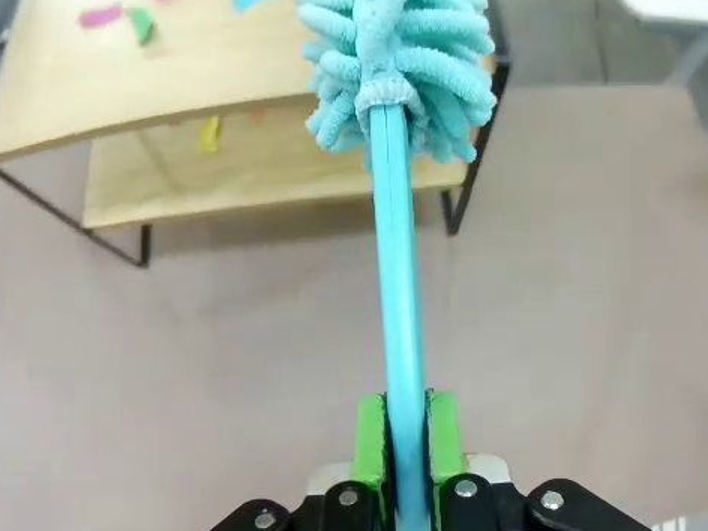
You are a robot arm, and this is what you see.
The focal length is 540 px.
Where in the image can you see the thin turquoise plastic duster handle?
(396, 275)
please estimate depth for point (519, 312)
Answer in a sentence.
The camera is separated from point (519, 312) by 63.4 centimeters.
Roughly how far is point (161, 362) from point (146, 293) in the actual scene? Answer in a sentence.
The vector from point (161, 362) to point (146, 293) has a length of 9.3 centimeters.
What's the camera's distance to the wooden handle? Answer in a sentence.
I don't see any wooden handle in this image.
